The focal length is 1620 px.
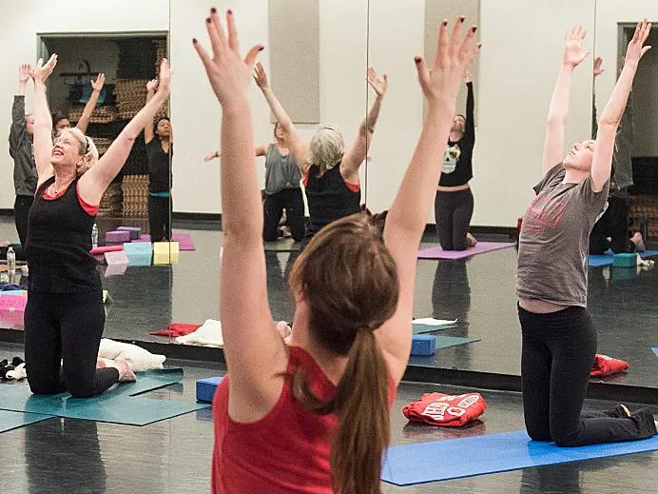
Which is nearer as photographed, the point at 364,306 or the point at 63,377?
the point at 364,306

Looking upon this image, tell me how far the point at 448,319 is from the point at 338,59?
207 centimetres

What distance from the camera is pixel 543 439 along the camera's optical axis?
6.53 m

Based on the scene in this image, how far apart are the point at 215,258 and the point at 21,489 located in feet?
14.1

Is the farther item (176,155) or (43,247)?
(176,155)

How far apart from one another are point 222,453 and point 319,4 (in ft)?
23.7

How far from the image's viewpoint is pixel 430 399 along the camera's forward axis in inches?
288

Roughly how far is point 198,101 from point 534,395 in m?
3.93

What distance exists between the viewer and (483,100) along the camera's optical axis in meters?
8.86

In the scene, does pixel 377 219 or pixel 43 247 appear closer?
pixel 43 247

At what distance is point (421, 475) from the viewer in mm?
5838

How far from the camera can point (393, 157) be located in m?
9.13

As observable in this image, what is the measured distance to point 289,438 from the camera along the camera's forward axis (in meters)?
2.03

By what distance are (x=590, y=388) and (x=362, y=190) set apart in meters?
1.79

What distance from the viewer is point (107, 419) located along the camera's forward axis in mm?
7078

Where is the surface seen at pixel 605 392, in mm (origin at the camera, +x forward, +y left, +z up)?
(7734, -1322, -696)

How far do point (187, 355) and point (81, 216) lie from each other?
6.90 ft

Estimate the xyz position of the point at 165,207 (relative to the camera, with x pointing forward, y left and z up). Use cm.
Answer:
(1192, 120, 29)

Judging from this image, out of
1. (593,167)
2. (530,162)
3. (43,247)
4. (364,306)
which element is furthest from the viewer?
(530,162)

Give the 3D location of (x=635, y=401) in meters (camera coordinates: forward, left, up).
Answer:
(7.66, -1.45, -0.73)

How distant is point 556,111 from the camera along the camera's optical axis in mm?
6356

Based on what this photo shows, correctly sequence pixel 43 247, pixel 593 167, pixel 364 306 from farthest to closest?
pixel 43 247 → pixel 593 167 → pixel 364 306

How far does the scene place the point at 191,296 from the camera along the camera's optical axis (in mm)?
10301
